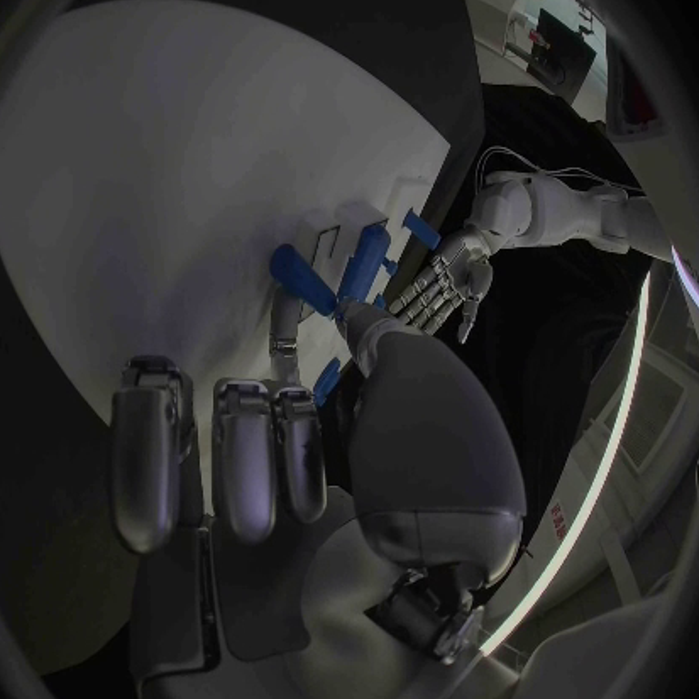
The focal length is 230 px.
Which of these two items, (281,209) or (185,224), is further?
(281,209)

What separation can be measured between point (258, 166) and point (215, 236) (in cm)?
3.0

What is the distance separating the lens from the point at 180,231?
0.214ft

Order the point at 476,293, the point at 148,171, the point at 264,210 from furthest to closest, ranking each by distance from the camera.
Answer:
the point at 476,293 > the point at 264,210 > the point at 148,171

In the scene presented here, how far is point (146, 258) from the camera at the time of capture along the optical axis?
2.29 inches

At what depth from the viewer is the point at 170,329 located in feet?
0.277

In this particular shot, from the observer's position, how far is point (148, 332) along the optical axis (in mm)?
73

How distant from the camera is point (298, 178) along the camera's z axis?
10.0 centimetres

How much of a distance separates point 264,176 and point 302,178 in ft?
0.078

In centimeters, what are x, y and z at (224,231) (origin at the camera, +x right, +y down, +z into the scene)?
(-5.3, -4.2, 8.3)

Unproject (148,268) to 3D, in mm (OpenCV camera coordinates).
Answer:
(-73, -25, 61)

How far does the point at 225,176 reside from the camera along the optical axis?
6.9cm

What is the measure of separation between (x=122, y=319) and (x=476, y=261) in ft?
1.422

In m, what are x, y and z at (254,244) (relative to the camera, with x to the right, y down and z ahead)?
(-0.047, -0.043, 0.103)

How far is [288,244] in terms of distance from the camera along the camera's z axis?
0.121m

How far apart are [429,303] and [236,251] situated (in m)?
0.325

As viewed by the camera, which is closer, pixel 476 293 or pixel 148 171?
pixel 148 171

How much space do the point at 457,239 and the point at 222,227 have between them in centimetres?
37.0

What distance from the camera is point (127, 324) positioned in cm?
6.2

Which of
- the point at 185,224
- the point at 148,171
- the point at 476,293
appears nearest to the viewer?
the point at 148,171

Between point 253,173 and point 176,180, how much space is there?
33 millimetres

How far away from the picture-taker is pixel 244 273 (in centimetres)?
10.9

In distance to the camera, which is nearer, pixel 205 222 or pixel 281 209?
pixel 205 222
